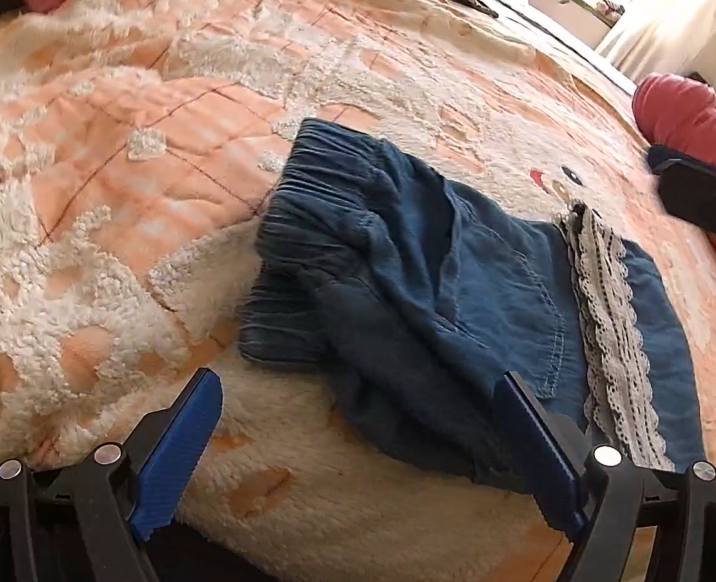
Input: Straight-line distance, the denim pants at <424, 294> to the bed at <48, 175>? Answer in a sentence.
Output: That's roughly 19.4 centimeters.
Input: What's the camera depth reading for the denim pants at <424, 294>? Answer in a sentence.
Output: It's roughly 13.3 centimeters from the lens.
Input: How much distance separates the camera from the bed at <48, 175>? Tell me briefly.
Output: Estimated at 14.6 centimeters.
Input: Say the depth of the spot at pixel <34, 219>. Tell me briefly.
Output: Somewhere near 13.1 centimeters.
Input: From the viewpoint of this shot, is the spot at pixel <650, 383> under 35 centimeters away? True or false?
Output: True
